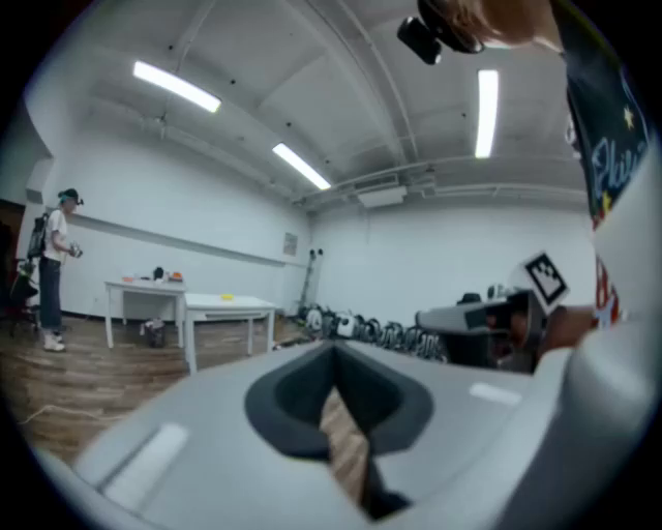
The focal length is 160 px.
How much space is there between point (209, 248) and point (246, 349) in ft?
6.37

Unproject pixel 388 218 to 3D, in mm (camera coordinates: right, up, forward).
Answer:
(1269, 1052, 3347)

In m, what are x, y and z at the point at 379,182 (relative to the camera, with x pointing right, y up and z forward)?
(0.878, 1.556, 2.673)

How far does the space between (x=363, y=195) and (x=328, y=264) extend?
6.349 feet

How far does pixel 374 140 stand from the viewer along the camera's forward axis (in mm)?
2185

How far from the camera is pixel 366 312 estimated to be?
10.981 ft

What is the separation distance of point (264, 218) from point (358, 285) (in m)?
2.64

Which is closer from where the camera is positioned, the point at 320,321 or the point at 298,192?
the point at 320,321

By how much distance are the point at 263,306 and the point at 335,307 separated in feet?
8.46

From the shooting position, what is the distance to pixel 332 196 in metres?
3.52

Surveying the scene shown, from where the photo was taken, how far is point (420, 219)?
9.714 ft

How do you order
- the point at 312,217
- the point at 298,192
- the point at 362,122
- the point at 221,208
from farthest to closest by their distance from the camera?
1. the point at 312,217
2. the point at 298,192
3. the point at 221,208
4. the point at 362,122

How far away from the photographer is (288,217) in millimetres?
3874

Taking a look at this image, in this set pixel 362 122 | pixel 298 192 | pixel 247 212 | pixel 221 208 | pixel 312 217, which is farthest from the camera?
pixel 312 217

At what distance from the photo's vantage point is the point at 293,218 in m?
4.01

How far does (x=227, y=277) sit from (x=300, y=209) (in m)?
2.62

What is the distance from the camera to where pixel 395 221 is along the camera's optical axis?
10.676 feet

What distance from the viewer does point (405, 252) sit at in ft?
10.03

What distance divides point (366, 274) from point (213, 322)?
10.995 feet

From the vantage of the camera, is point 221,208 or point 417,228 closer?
point 221,208

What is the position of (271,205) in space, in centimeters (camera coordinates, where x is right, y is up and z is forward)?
(-144.5, 142.3, 343.6)

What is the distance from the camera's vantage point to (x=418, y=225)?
2971mm

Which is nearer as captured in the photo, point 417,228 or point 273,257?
point 417,228
